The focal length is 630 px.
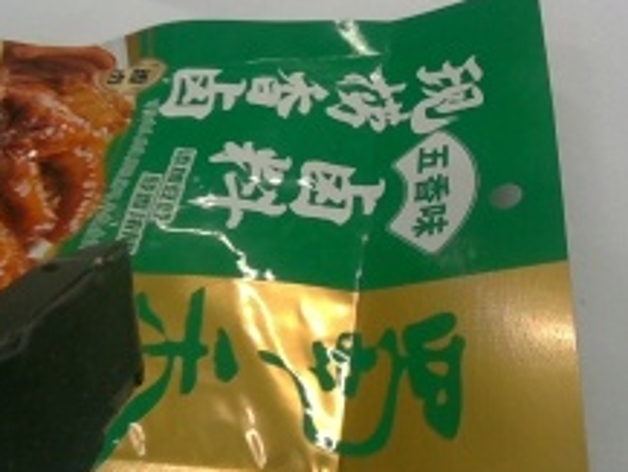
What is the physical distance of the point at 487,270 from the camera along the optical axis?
0.15 metres

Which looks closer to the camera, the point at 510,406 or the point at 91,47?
the point at 510,406

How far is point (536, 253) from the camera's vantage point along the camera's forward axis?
0.14 meters

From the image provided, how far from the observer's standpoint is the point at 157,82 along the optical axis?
213 millimetres

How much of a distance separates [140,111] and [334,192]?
73 mm

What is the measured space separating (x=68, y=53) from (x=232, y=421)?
15.7cm

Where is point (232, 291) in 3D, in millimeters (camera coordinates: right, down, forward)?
(-20, 14, 164)

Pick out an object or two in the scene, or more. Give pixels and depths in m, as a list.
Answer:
- pouch [256, 270]: 0.167 m

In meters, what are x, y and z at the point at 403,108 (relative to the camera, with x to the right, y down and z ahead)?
(0.028, -0.039, 0.190)

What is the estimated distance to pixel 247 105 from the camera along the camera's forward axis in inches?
7.84

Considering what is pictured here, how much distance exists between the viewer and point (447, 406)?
132 mm

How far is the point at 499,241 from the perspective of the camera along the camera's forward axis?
149mm

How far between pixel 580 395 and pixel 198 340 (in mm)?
90

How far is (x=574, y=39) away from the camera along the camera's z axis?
0.729 feet

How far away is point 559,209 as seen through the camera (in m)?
0.15

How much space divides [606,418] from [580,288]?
0.04m

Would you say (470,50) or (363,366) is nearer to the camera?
(363,366)

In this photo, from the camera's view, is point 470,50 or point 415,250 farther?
point 470,50
